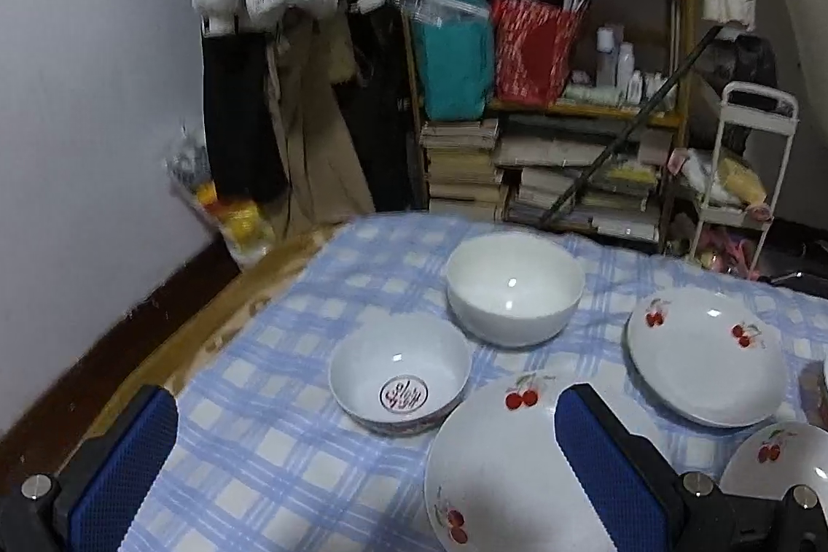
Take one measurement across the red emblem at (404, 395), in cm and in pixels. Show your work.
Real size ≈ 4.2 cm
Edge pixels: (379, 395), (428, 395)
Size in pixels = 428 − 379 = 49 px
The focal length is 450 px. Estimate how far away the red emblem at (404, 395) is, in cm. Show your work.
Depth = focal length × real size / size in pixels = 450 × 4.2 / 49 = 38.6 cm
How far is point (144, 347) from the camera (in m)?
1.164
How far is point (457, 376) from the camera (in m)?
0.360
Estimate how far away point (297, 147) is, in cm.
113.8
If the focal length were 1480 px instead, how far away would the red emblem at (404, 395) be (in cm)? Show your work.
Depth = focal length × real size / size in pixels = 1480 × 4.2 / 49 = 126.9 cm
